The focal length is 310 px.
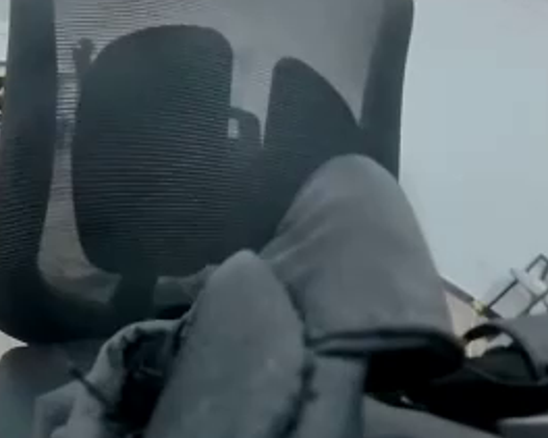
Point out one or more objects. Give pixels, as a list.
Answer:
- mesh backrest (198,113)

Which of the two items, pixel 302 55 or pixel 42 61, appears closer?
pixel 42 61

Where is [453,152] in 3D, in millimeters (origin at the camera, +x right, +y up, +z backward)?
(1312, 542, -2352)

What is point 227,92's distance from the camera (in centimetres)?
31.3

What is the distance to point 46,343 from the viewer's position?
0.23m

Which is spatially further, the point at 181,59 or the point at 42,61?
the point at 181,59

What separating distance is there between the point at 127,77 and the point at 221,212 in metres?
0.15

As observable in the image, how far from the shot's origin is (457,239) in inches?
93.18

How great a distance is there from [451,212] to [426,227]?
21.6 cm

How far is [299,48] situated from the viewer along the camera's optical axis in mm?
366

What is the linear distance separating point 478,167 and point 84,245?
2.65m

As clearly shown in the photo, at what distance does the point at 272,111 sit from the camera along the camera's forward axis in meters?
0.34

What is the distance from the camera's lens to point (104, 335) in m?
0.26

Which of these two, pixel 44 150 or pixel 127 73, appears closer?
pixel 44 150

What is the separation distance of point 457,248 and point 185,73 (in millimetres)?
2568

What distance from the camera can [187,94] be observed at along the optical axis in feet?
0.95

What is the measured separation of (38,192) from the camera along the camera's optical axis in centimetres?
21.1

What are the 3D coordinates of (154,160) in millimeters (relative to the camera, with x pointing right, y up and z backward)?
(-102, 55, -273)
